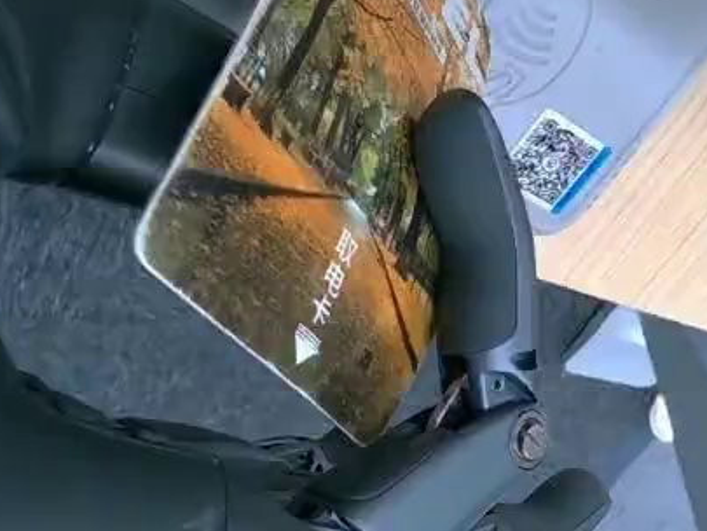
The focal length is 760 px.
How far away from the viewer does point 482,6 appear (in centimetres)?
15.0

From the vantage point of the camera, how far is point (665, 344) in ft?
4.446

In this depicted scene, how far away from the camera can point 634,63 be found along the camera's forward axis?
0.168 meters

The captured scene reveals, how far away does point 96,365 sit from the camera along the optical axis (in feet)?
4.143

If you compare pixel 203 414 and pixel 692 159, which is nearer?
pixel 692 159

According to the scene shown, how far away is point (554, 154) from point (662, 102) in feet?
0.099

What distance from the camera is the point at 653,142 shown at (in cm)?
22.3

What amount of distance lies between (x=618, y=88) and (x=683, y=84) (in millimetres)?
18

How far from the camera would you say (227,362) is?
1.342m

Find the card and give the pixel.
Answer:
(306,138)

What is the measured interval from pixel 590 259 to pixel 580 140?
0.259 feet

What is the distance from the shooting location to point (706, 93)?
21.6cm

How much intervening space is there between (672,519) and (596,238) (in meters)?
2.310

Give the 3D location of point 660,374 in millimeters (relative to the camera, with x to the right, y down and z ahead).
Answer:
(569, 204, 1345)

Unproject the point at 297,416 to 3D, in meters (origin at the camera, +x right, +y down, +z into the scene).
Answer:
(-0.100, 0.287, 1.487)

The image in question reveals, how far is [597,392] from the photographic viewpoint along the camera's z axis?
166.4 centimetres

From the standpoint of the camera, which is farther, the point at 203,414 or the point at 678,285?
the point at 203,414
